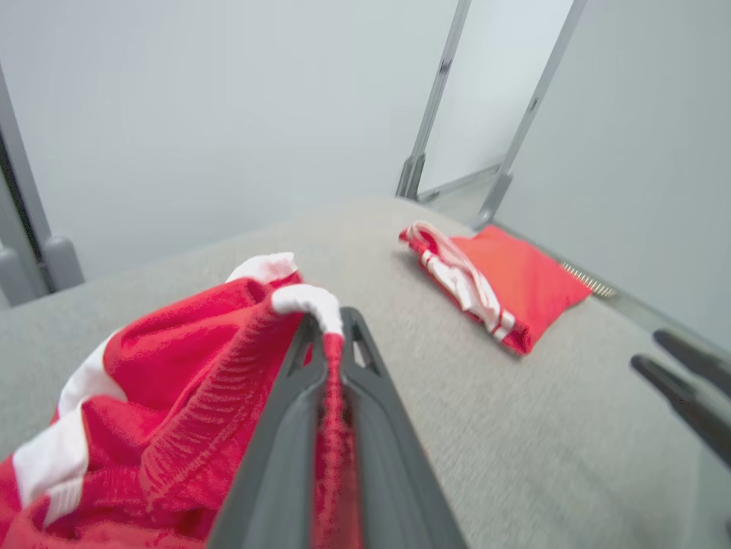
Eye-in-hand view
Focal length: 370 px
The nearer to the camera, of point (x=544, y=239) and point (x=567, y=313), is point (x=567, y=313).
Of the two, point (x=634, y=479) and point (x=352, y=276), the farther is point (x=352, y=276).
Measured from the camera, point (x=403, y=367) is 0.320m away.
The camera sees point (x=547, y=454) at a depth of 0.298m.
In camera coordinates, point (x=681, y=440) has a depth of 0.340m.
